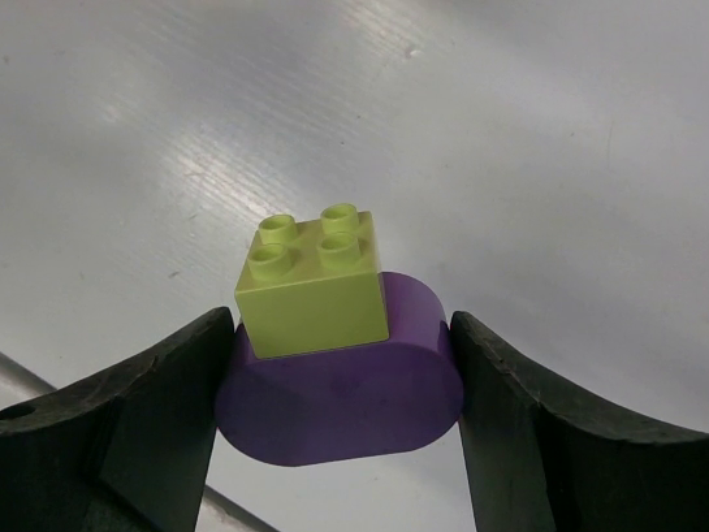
<question>If the rounded purple brick at pixel (384, 397) is your reference, is the yellow-green lego at pixel (310, 293) up or down in this image?</question>
<answer>Up</answer>
<question>Looking at this image, is the yellow-green lego at pixel (310, 293) too wide for a gripper whose fingers open to 7.6 cm? (yes/no)</question>
<answer>No</answer>
